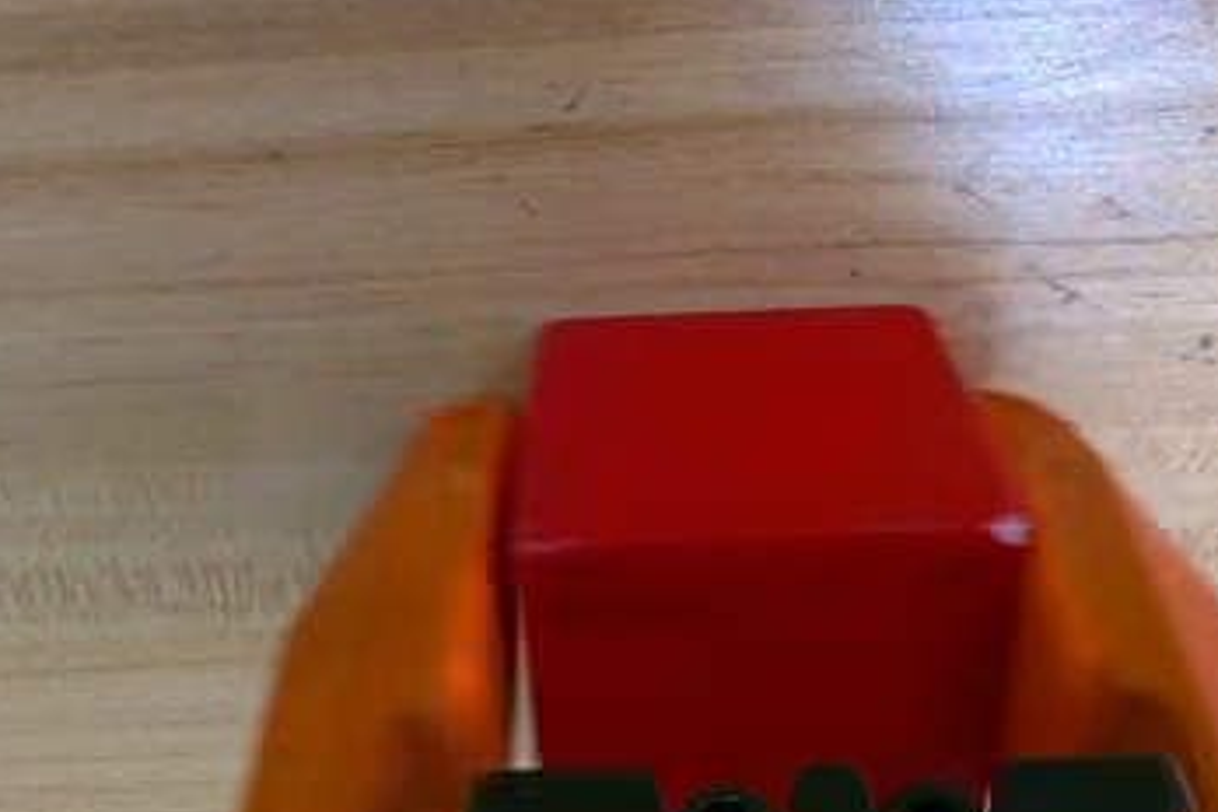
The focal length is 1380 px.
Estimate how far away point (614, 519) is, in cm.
11.0
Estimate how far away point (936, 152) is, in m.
0.134
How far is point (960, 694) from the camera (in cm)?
11.5
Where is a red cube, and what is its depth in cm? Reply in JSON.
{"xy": [768, 509], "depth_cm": 11.1}
